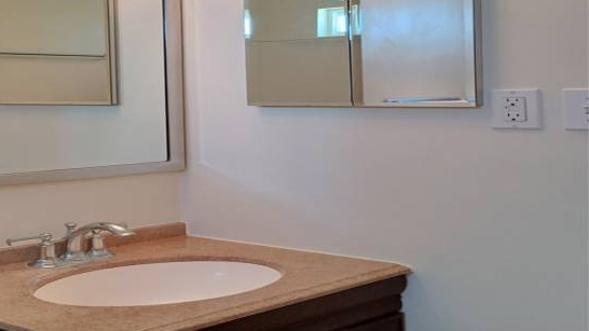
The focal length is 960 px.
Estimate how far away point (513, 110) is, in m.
1.879
